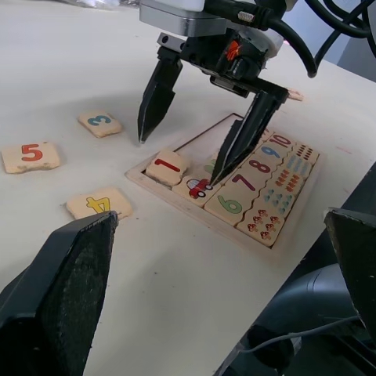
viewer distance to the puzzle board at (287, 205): 25.7 centimetres.
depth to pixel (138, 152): 27.2 centimetres.
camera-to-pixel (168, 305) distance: 16.7 centimetres.
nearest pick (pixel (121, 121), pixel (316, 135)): Pixel (121, 121).
